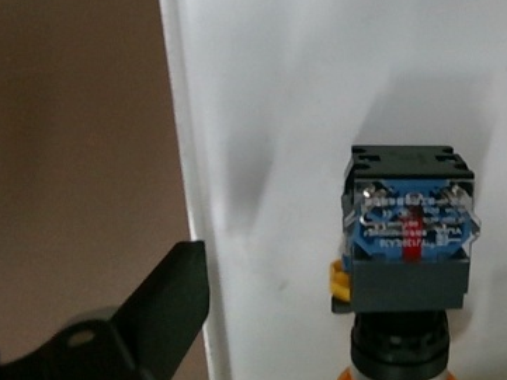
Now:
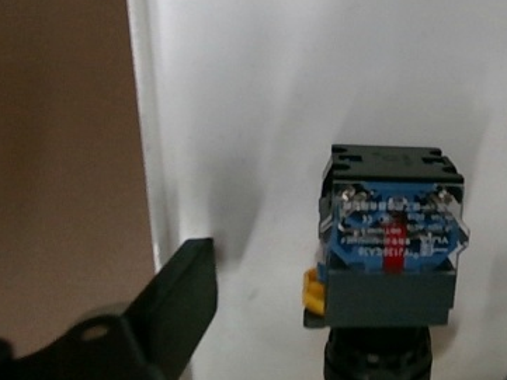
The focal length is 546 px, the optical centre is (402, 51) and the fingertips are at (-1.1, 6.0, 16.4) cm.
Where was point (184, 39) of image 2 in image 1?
[213, 50]
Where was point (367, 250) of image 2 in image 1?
[388, 241]
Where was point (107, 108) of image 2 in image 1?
[127, 111]
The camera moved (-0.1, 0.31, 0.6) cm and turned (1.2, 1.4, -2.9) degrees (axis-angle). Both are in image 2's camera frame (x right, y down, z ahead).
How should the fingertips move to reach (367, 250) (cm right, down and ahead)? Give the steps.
Same point in image 1: (388, 241)
Lens distortion: small
Corrected for the turn = (388, 241) rotated by (-1.2, -1.4, 2.9) degrees = (365, 253)
Disparity in y = 253 − 250 = 3 px, too small to triangulate
Depth ≈ 13.1 cm
Right of the camera = (x − centre x) × depth / focal length = (367 − 402) × 13.1 / 546 = -0.8 cm
Down from the camera = (y − centre y) × depth / focal length = (250 − 51) × 13.1 / 546 = 4.8 cm
Offset = (right, down, depth) − fingertips = (-0.8, 4.8, 13.1) − (-1.1, 6.0, 16.4) = (0.3, -1.2, -3.3) cm
Between the fingers? maybe
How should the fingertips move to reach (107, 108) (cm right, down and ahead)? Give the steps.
Same point in image 1: (127, 111)
Lens distortion: small
Corrected for the turn = (127, 111) rotated by (-1.2, -1.4, 2.9) degrees = (106, 109)
Disparity in x = 106 − 107 = -1 px, too small to triangulate
Depth ≈ 35.0 cm
Right of the camera ≈ -19.1 cm
Down from the camera ≈ 3.7 cm
Offset = (right, down, depth) − fingertips = (-19.1, 3.7, 35.0) − (-1.1, 6.0, 16.4) = (-18.0, -2.3, 18.6) cm
Between the fingers? no
